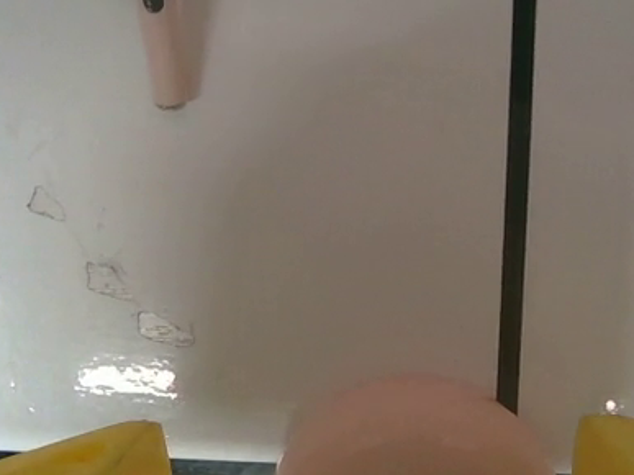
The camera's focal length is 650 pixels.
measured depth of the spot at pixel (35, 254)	12.1 centimetres.
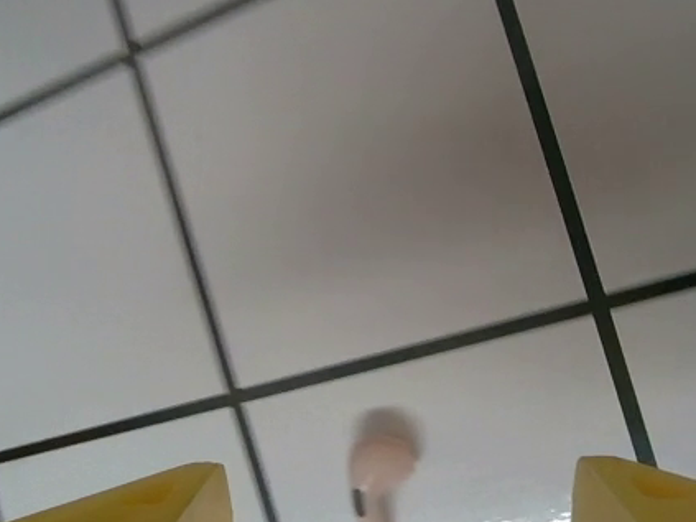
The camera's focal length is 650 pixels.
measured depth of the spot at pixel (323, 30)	16.4 centimetres.
